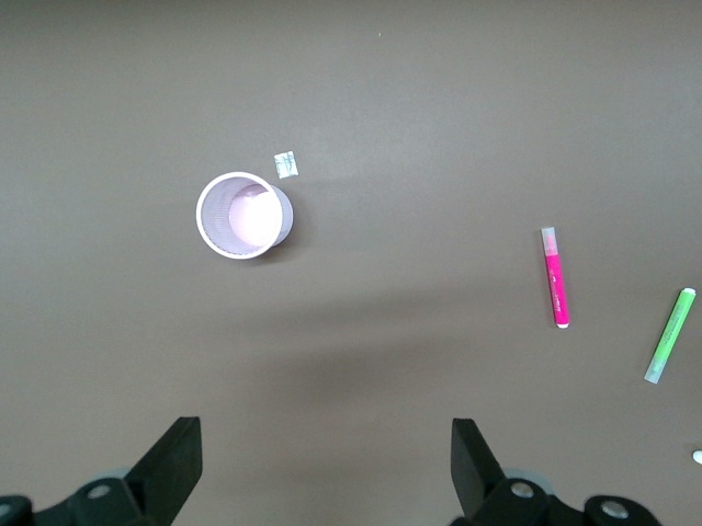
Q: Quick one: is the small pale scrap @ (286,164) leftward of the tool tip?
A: yes
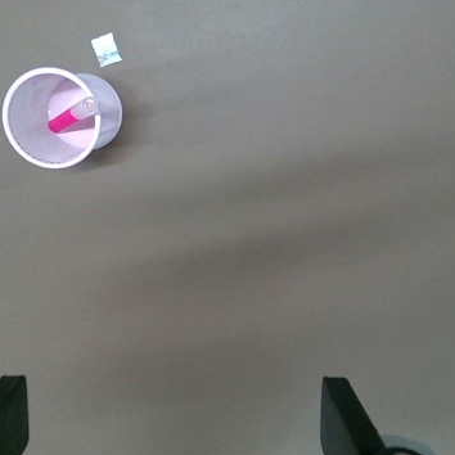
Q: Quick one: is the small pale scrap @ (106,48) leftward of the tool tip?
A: yes
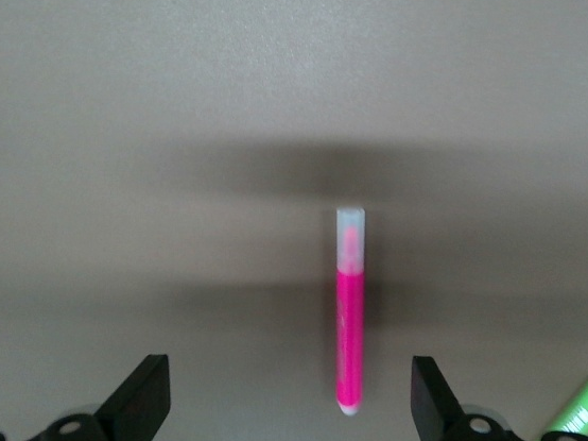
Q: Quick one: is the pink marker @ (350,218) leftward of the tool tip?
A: no
